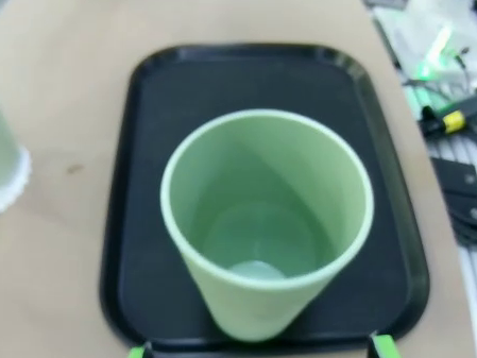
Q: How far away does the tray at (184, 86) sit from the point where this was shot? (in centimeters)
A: approximately 39.4 cm
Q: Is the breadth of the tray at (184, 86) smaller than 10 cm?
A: no
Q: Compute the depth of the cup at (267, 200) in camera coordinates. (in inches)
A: approximately 9.0 in
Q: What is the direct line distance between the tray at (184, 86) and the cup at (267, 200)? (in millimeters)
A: approximately 225 mm
